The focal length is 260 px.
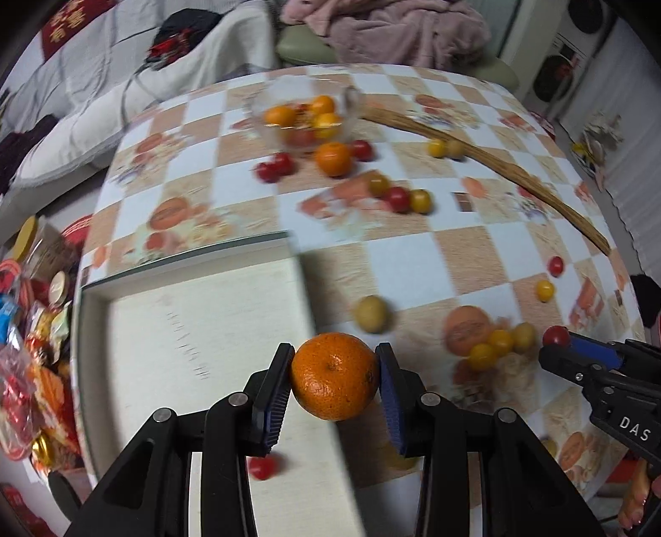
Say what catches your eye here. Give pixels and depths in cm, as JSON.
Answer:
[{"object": "orange", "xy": [335, 375], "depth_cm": 9.2}, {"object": "pale tray", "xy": [164, 332], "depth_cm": 17.6}]

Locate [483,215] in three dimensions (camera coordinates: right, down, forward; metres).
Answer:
(0.160, -0.058, 0.235)

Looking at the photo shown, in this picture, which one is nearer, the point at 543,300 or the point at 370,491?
the point at 370,491

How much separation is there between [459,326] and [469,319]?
0.012 m

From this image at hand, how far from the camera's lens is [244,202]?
0.760ft

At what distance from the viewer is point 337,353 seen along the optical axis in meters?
0.097

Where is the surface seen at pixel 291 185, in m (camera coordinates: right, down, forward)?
(-0.038, -0.080, 0.241)

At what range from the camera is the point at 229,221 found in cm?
22.2

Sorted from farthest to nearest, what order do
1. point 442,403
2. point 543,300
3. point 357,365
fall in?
point 543,300
point 357,365
point 442,403

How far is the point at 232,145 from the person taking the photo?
270mm

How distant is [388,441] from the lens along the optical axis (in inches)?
5.98

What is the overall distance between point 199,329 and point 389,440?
16.4 cm

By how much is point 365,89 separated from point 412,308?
33.5 centimetres

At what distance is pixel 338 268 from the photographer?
0.206 meters

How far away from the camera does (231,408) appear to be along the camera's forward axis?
0.223ft

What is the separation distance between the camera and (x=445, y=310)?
0.193 meters

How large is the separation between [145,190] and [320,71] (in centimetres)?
32.2

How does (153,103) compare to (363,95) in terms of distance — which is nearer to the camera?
(363,95)
